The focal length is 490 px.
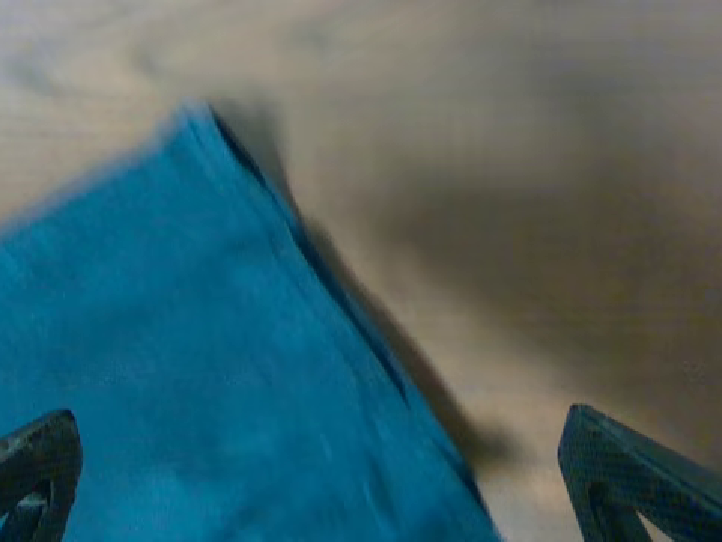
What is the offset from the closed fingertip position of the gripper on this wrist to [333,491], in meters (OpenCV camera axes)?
(-0.004, 0.064, 0.124)

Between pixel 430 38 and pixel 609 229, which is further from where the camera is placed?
pixel 430 38

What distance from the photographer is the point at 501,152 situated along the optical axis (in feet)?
0.82

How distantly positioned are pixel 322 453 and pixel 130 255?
14.9cm

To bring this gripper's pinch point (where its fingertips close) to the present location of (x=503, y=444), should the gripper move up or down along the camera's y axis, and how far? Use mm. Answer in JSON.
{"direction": "down", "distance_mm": 40}

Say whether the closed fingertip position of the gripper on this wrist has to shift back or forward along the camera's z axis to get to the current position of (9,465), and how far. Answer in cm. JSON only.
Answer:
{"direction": "back", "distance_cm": 2.4}

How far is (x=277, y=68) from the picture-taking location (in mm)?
279

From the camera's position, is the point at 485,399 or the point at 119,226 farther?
the point at 119,226

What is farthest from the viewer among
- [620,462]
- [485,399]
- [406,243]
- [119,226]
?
[119,226]

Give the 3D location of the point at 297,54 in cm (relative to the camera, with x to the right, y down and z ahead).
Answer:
(-3.7, -12.5, 28.0)

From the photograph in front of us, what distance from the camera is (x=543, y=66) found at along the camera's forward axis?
0.26m

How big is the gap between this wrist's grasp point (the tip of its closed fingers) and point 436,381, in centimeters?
13.9

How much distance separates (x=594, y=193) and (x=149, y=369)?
0.23 metres

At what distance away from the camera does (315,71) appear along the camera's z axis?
275mm

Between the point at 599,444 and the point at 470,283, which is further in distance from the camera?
the point at 470,283

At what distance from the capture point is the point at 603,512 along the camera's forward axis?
0.280 feet

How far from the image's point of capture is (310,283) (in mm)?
244

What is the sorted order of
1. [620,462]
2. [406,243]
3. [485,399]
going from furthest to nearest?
[406,243]
[485,399]
[620,462]

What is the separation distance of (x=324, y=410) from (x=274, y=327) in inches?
1.84

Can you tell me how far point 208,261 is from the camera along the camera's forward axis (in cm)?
25.4

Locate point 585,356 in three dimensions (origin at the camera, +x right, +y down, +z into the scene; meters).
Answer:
(0.097, 0.037, 0.221)

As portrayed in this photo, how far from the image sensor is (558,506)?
20.8 cm

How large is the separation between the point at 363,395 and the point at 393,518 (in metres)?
0.05

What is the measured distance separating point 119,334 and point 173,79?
0.514 feet

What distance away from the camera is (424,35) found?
0.893ft

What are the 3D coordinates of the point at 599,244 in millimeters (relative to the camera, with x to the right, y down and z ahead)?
(108, -12, 233)

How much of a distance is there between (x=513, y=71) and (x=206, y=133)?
170 millimetres
